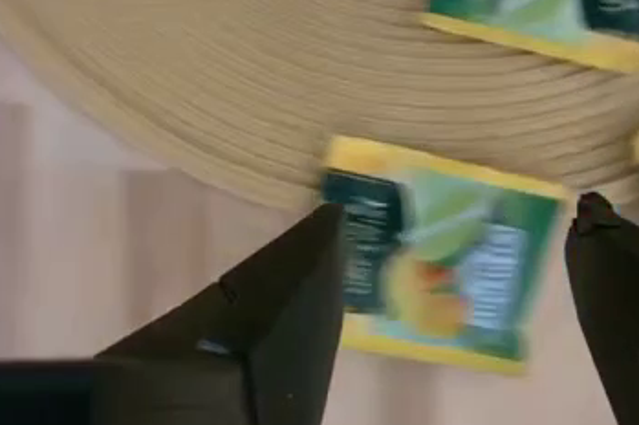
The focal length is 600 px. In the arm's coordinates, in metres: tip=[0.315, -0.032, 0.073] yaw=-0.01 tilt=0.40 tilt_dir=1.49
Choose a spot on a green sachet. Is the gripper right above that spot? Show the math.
Green sachet: pixel (434, 272)
Going straight down, the gripper lands at: (438, 201)
Error right in the image ≈ -0.001 m
Error up in the image ≈ -0.021 m
Image right, in the arm's axes = (cos(yaw), sin(yaw)) = (cos(-0.01), sin(-0.01)) = (1.000, -0.010)
Image up, in the arm's axes = (-sin(yaw), cos(yaw)) = (0.010, 1.000)
Move = error right × image right + error up × image up = -0.001 × (1.000, -0.010) + (-0.021) × (0.010, 1.000) = (-0.001, -0.021) m
Target = tip + move = (0.315, -0.032) + (-0.001, -0.021) = (0.314, -0.053) m
Length of the move = √((-0.001)² + (-0.021)²) = 0.021 m
Lined up (within 0.02 m)? 0.021 ≥ 0.02, so no
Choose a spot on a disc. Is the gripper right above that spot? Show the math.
Disc: pixel (160, 10)
Going straight down, the gripper lands at: (438, 201)
Error right in the image ≈ -0.087 m
Error up in the image ≈ 0.059 m
Image right, in the arm's axes = (cos(yaw), sin(yaw)) = (cos(-0.01), sin(-0.01)) = (1.000, -0.010)
Image up, in the arm's axes = (-sin(yaw), cos(yaw)) = (0.010, 1.000)
Move = error right × image right + error up × image up = -0.087 × (1.000, -0.010) + 0.059 × (0.010, 1.000) = (-0.086, 0.060) m
Target = tip + move = (0.315, -0.032) + (-0.086, 0.060) = (0.229, 0.028) m
Length of the move = √((-0.086)² + 0.060²) = 0.105 m
Lined up (within 0.02 m)? 0.105 ≥ 0.02, so no
